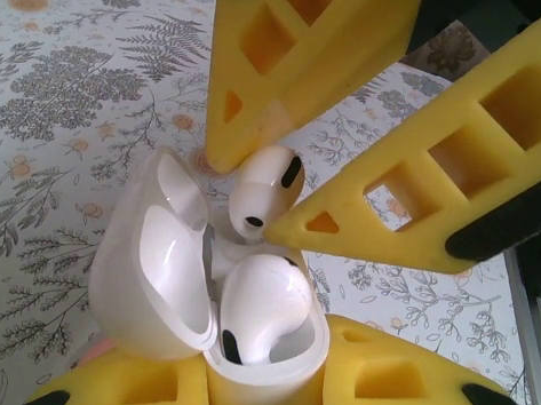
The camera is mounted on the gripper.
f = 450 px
Measured from the camera, the white charging case at [264, 386] is 0.066 m away.
Measured from the camera, pixel [350, 389] is 0.065 m away.
Measured from the camera, pixel [454, 39] is 0.634 m away.
Measured from the camera, pixel [23, 259] is 0.261 m away.
Measured from the camera, pixel [78, 294] is 0.256 m away.
